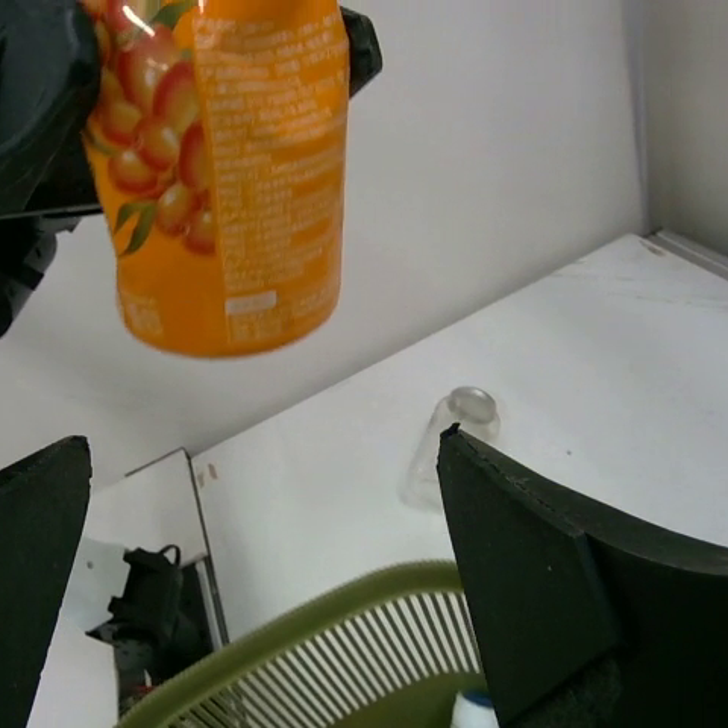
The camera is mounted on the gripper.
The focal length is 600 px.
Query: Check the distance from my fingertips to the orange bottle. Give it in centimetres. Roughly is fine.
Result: The straight-line distance between the gripper tips and the orange bottle is 7 centimeters.
